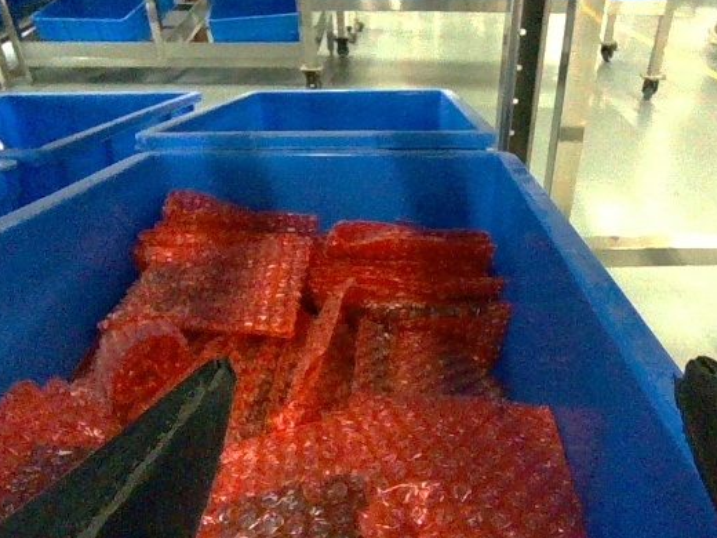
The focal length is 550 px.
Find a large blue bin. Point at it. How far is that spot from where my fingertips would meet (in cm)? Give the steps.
Where the fingertips would meet: pixel (451, 375), depth ≈ 10.1 cm
Large blue bin: pixel (272, 119), depth ≈ 94.2 cm
Forward = object depth − fingertip depth = 94.2 − 10.1 = 84.1 cm
Right of the fingertips ≈ -23.0 cm
Down from the fingertips ≈ -24.7 cm
Straight-line distance = √(forward² + right² + down²) = √(84.1² + (-23.0)² + (-24.7)²) = 90.6 cm
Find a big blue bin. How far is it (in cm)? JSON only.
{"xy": [575, 326], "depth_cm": 26.0}
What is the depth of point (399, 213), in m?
0.530
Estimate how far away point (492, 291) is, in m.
0.431
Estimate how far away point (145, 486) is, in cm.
7.0
